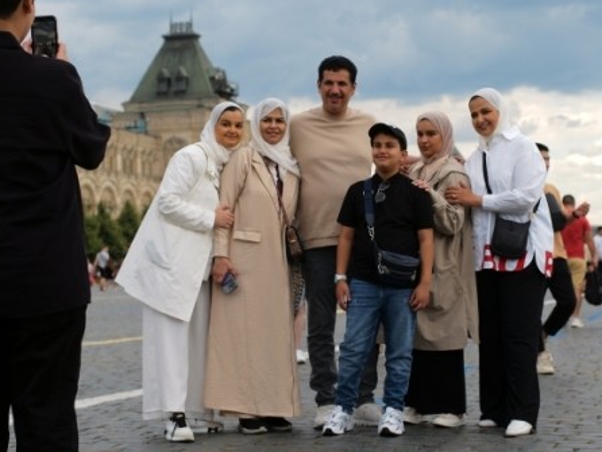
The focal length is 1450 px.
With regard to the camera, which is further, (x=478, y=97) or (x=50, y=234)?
(x=478, y=97)

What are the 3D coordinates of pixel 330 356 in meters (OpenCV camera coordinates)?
(0.18, 0.80, 8.88)

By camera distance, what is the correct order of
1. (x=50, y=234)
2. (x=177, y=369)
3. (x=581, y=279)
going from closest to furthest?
(x=50, y=234) → (x=177, y=369) → (x=581, y=279)

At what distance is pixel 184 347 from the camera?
818 centimetres

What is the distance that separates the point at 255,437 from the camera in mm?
8150

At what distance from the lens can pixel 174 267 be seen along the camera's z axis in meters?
8.20

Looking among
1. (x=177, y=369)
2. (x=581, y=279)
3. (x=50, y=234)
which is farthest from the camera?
(x=581, y=279)

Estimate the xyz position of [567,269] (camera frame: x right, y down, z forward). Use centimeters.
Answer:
(250, 41, 1350)

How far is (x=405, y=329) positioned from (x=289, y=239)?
960 mm

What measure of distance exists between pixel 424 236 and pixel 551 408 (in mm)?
2087

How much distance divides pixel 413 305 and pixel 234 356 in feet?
3.47

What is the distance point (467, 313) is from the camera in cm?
838

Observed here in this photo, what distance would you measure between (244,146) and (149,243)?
0.81m

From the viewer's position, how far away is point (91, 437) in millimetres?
8329

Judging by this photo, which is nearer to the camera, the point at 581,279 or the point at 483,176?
the point at 483,176

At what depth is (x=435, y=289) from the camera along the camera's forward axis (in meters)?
8.38

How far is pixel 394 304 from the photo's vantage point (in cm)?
821

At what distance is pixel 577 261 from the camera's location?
16.8 m

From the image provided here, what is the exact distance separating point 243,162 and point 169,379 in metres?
1.31

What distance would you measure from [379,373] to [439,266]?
4606 mm

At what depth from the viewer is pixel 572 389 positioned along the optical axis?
1094cm

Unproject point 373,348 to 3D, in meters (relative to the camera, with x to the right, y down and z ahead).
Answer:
(0.42, 0.72, 8.48)
